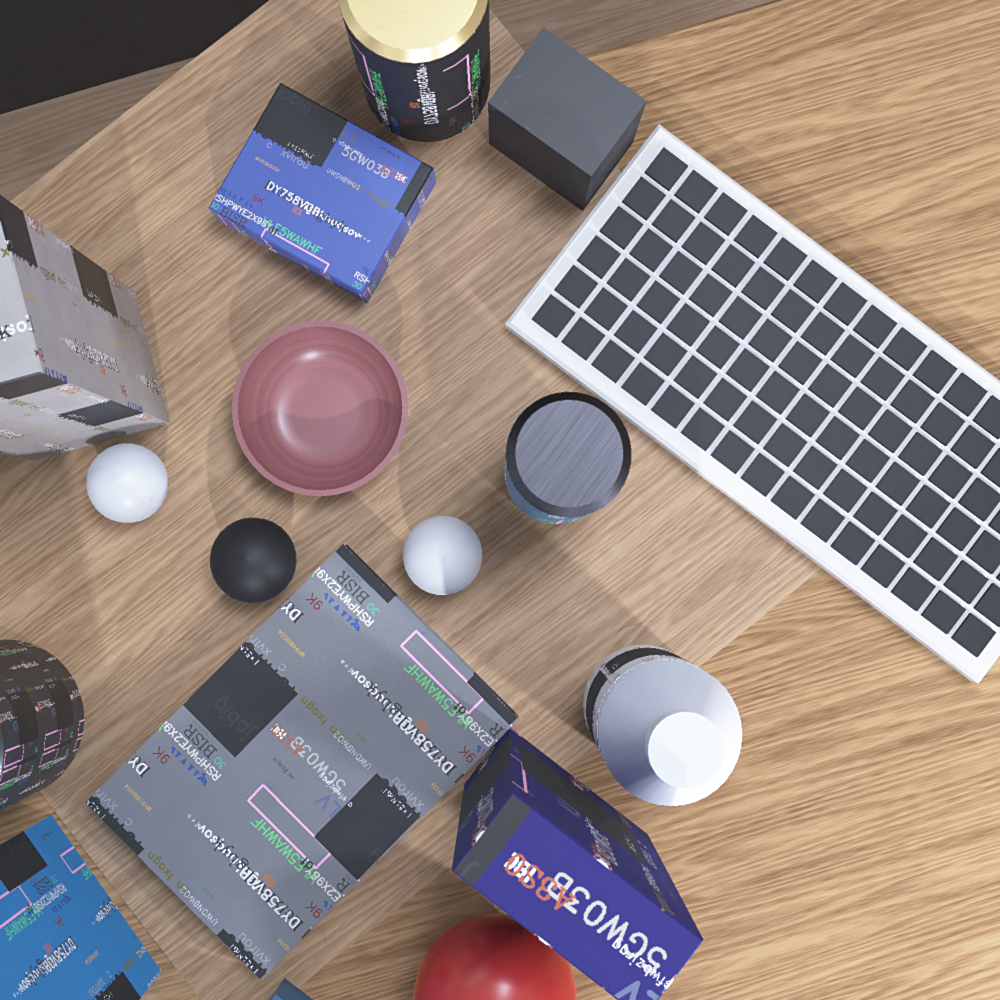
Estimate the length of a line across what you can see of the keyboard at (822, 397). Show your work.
Physical size ≈ 13.1 cm
Edge pixels: (740, 505), (895, 302)
Size in pixels = √((895 − 740)² + (505 − 302)²) = 255 px
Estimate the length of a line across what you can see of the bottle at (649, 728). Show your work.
Physical size ≈ 6.0 cm
Edge pixels: (600, 753), (726, 690)
Size in pixels = √((726 − 600)² + (753 − 690)²) = 141 px
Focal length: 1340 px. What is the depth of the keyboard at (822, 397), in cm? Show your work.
Distance from the camera = focal length × physical size ÷ size in pixels = 1340 × 13.1 ÷ 255 = 68.8 cm
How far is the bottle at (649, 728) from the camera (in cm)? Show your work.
Distance from the camera = focal length × physical size ÷ size in pixels = 1340 × 6.0 ÷ 141 = 57.0 cm
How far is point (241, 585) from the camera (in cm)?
65.1
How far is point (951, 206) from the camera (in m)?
0.699
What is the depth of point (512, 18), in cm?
132.5
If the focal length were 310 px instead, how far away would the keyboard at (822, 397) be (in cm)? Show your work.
Distance from the camera = focal length × physical size ÷ size in pixels = 310 × 13.1 ÷ 255 = 15.9 cm
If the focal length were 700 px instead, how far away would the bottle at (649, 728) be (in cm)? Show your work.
Distance from the camera = focal length × physical size ÷ size in pixels = 700 × 6.0 ÷ 141 = 29.8 cm
